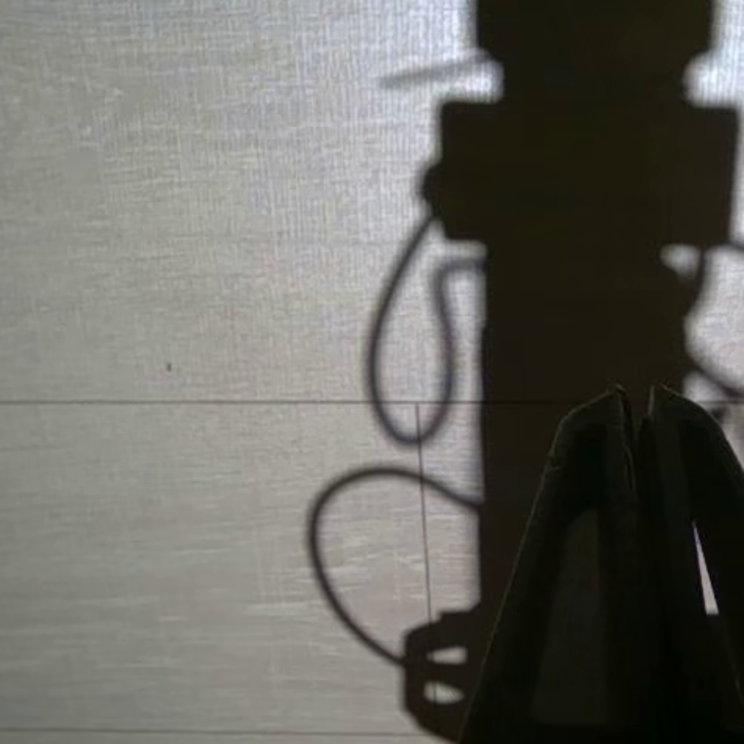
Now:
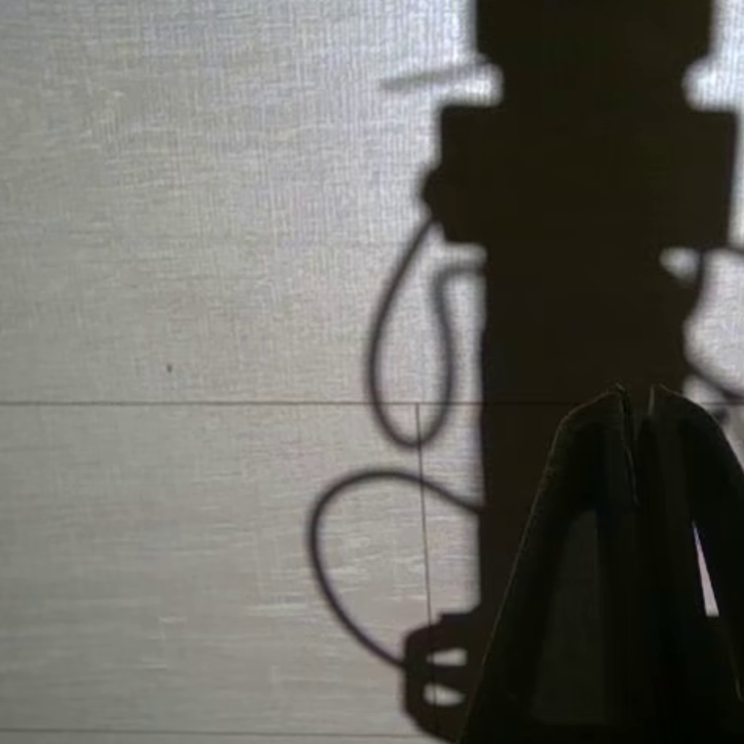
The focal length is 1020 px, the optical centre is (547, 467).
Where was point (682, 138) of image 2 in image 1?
[682, 135]
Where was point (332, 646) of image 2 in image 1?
[333, 645]
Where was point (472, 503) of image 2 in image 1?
[472, 501]
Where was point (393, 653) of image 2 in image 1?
[394, 652]
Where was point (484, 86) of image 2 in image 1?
[484, 84]
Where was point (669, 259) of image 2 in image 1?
[670, 256]
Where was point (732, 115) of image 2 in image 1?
[733, 112]
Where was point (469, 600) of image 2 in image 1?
[469, 599]
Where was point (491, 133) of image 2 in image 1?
[491, 130]
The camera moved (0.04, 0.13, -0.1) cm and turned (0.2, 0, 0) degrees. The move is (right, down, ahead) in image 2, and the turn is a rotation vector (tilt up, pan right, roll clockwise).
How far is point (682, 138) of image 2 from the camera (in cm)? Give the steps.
Same point in image 1: (682, 135)
Lens distortion: small
Without the rotation = (682, 135) rotated by (-0.2, 0, 0) degrees = (682, 139)
Disparity in y = 139 - 138 = 1 px, too small to triangulate
Depth ~ 44.2 cm
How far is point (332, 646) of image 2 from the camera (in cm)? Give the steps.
Same point in image 1: (333, 645)
Lens distortion: small
Without the rotation = (333, 645) rotated by (-0.2, 0, 0) degrees = (333, 649)
Disparity in y = 649 - 646 = 3 px, too small to triangulate
Depth ~ 54.1 cm
